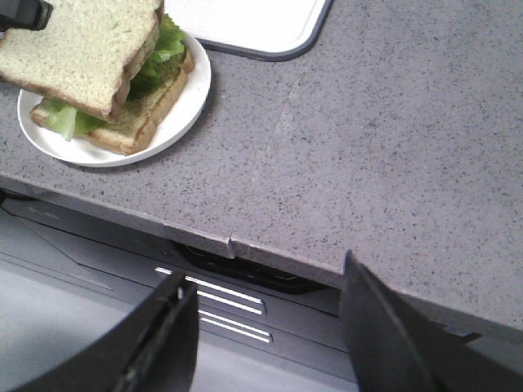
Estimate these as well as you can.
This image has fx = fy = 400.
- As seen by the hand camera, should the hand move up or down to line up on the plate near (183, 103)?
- up
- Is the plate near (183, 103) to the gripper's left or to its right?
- left
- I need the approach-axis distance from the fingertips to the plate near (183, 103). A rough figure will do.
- 29 cm
